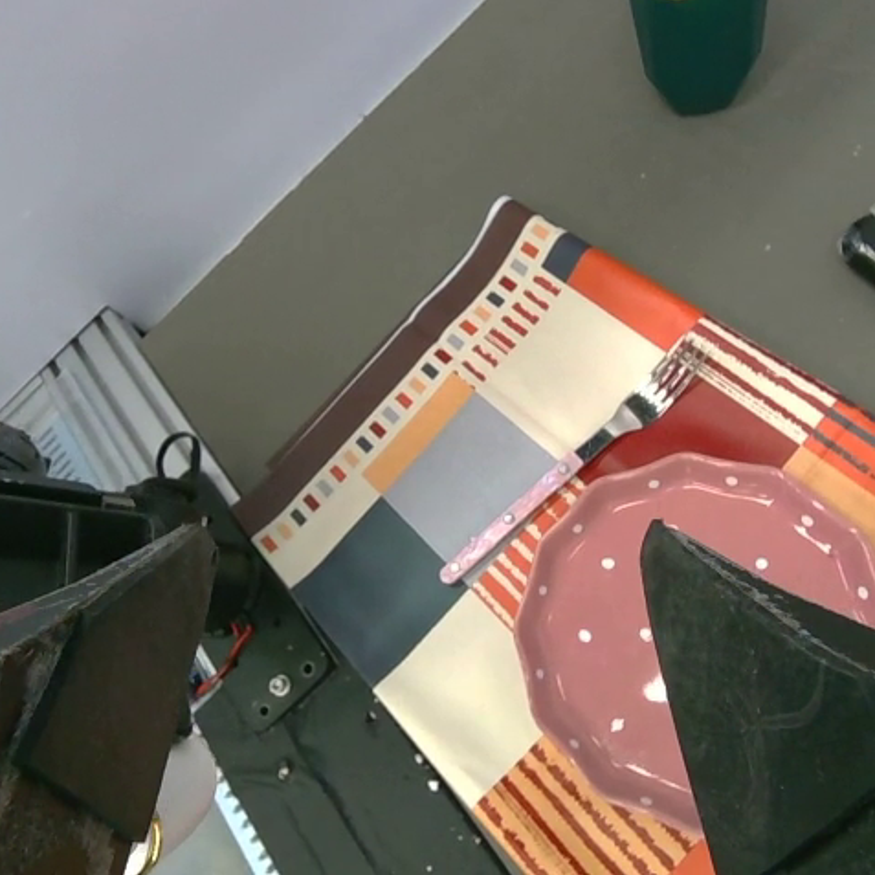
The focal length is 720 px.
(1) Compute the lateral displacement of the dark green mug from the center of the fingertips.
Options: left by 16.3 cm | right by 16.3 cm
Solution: right by 16.3 cm
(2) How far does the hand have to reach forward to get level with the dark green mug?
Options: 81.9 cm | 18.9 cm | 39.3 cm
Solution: 39.3 cm
